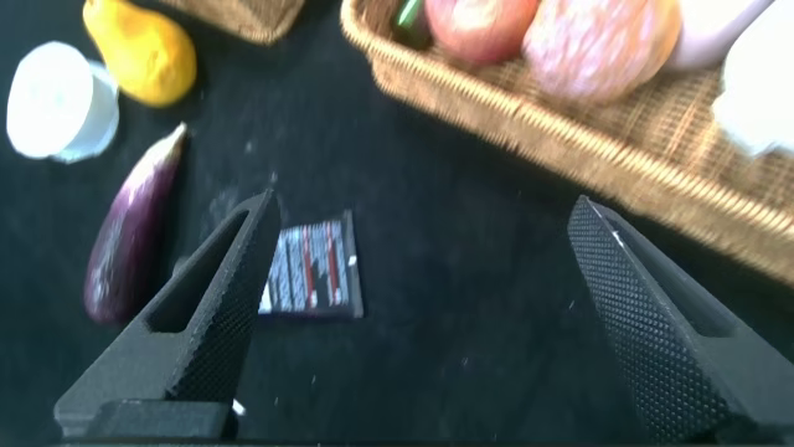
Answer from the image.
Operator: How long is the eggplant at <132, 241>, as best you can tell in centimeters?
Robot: 15.7 centimeters
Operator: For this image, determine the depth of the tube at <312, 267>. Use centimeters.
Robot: 28.8 centimeters
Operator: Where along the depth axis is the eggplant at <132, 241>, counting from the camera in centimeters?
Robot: 31.8 centimeters
